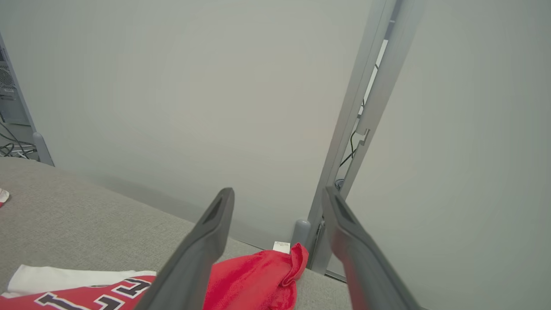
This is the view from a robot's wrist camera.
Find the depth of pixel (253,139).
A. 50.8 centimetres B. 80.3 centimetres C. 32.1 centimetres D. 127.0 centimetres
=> A
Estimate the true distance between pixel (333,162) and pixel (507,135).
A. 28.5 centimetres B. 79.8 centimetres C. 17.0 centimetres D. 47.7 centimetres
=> A
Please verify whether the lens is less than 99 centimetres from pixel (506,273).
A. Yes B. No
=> A
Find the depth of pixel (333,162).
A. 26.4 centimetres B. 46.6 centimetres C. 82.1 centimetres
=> B
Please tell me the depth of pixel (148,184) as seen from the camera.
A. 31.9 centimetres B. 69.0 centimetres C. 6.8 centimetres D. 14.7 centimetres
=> B
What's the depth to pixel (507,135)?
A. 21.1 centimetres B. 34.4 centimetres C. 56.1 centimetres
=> B
